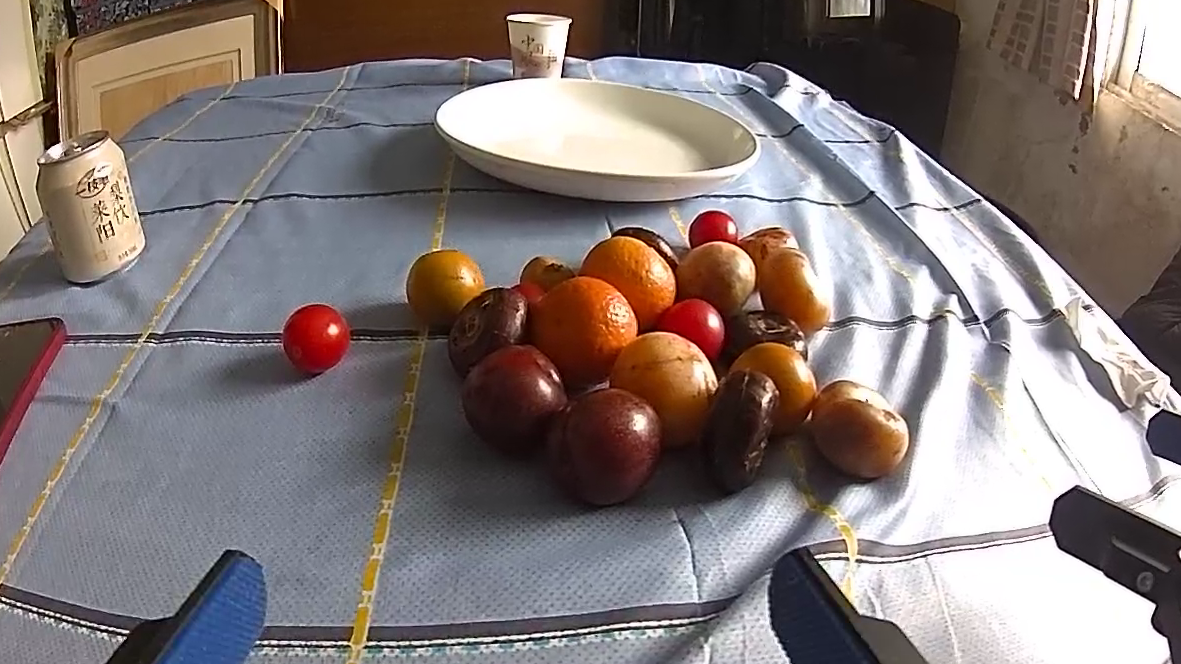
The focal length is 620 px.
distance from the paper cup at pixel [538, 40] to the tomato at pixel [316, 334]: 507 mm.
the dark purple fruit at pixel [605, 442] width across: 40 mm.
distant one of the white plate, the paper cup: The paper cup.
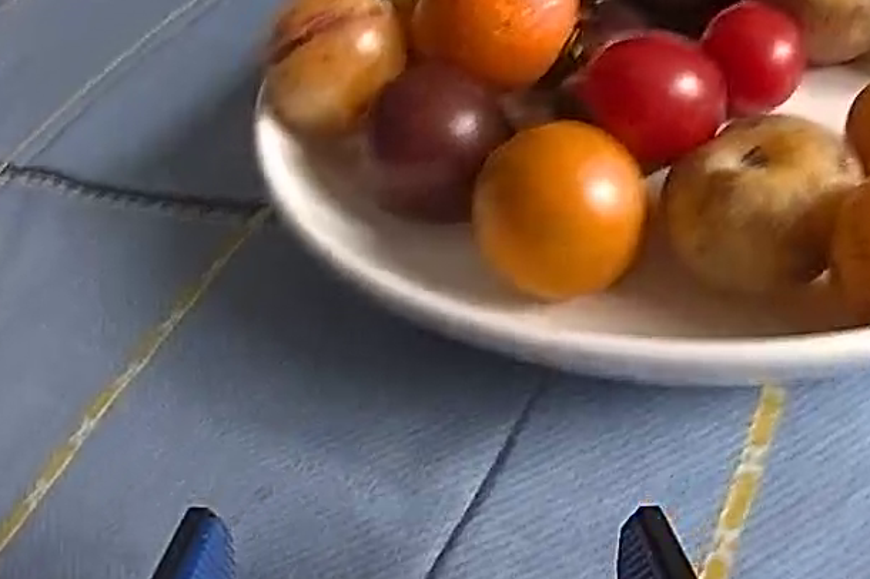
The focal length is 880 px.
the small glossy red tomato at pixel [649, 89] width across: 30 mm.
